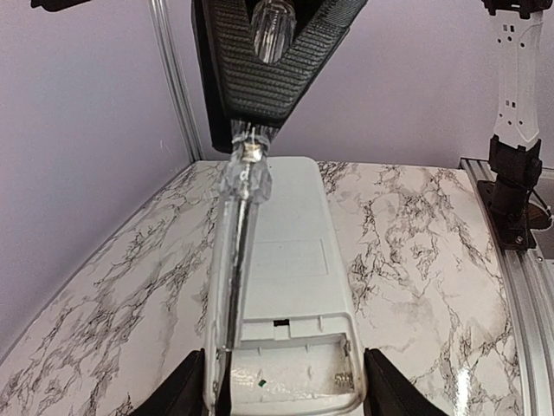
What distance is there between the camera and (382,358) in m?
0.080

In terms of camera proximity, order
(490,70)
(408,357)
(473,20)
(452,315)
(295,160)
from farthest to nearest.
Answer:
(490,70) > (473,20) > (452,315) > (408,357) > (295,160)

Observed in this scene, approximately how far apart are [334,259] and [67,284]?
0.550m

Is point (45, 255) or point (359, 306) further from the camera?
point (45, 255)

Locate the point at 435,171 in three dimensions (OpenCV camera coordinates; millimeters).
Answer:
(334, -94, 573)

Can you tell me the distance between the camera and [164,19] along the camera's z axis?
2.011 ft

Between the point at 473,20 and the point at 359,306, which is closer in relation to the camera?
the point at 359,306

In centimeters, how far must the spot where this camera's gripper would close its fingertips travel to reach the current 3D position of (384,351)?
23.8

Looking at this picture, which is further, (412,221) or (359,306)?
(412,221)

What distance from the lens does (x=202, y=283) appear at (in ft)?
1.339

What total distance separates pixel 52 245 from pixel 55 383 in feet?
0.902

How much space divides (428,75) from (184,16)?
608mm

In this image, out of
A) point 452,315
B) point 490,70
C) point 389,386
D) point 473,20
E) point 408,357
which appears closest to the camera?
point 389,386

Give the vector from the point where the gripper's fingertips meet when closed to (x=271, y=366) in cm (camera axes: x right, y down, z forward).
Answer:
(-0.5, -0.1, -0.1)

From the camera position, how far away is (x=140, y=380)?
0.283m

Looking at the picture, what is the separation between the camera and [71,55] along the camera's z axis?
0.423 meters

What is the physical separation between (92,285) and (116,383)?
0.217m

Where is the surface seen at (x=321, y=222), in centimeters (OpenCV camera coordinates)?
(1.7, 0.3, 12.7)

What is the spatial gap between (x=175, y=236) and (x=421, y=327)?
430 mm

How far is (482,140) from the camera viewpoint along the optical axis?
21.98 inches

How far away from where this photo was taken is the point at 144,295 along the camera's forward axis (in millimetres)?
401

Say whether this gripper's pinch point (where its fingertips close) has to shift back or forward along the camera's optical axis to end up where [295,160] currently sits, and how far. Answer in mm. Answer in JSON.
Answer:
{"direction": "forward", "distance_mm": 70}

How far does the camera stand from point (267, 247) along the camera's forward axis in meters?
0.118

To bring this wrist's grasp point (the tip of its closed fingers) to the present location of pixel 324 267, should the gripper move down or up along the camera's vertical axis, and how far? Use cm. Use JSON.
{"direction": "up", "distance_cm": 3.3}

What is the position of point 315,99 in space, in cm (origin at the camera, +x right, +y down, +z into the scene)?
(7.6, -26.3, 63.3)

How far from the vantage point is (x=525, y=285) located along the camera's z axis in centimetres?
29.7

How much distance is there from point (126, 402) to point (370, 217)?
0.447m
